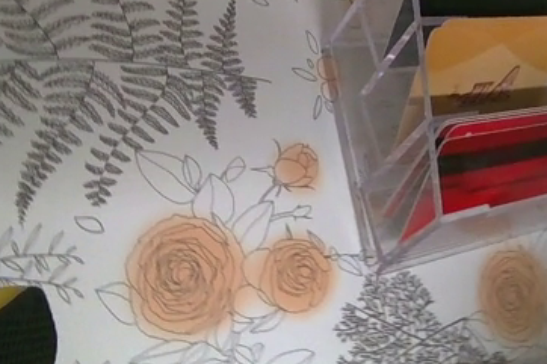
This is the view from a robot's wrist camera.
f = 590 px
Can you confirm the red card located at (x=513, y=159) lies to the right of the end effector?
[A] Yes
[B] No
[A] Yes
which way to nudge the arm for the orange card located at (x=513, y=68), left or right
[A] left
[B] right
[B] right
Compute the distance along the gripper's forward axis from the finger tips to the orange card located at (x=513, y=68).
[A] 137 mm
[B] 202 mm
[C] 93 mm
[A] 137 mm
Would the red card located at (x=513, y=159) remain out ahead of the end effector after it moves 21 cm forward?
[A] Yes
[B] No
[B] No
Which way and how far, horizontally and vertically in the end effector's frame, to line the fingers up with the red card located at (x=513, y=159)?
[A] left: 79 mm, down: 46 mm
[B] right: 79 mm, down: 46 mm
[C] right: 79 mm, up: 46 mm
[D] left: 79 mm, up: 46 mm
[B] right: 79 mm, down: 46 mm
